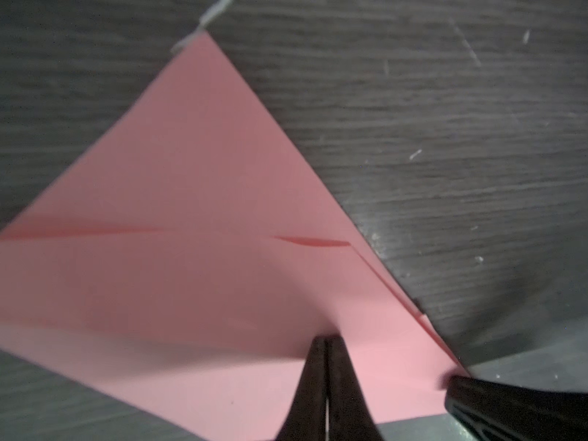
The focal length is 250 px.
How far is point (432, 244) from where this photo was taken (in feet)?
0.280

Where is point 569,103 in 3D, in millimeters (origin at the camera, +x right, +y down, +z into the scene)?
(91, -36, 69)

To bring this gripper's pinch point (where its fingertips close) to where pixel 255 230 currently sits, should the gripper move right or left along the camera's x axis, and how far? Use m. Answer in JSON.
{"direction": "left", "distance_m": 0.022}

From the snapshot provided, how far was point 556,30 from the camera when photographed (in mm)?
60

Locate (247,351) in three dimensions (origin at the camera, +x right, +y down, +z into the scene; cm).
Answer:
(-1.6, 4.4, 9.3)

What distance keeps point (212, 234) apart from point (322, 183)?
0.034 meters

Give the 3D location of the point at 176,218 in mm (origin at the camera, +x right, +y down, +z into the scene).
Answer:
(-31, -1, 71)

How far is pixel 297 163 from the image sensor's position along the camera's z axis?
0.225ft

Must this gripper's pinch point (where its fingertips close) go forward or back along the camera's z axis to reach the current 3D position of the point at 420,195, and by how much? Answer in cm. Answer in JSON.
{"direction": "back", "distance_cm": 1.8}

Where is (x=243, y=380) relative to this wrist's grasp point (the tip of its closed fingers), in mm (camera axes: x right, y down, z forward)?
(-30, 9, 4)

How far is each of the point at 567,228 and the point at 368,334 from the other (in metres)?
0.094

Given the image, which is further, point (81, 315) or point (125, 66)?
point (81, 315)

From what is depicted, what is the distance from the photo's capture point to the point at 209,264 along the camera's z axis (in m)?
0.078

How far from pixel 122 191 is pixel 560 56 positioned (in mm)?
129

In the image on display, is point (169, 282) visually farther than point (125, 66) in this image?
Yes

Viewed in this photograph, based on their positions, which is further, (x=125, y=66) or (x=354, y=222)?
(x=354, y=222)

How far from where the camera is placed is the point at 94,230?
0.070m

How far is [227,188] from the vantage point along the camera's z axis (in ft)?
0.227

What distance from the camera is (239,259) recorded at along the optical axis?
78mm

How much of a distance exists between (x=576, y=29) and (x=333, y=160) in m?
0.081

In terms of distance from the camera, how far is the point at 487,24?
59 millimetres

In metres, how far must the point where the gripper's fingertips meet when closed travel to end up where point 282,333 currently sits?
0.018

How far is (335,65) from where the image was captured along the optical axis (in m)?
0.060

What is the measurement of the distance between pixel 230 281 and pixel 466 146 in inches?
3.34

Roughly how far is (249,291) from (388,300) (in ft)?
0.169
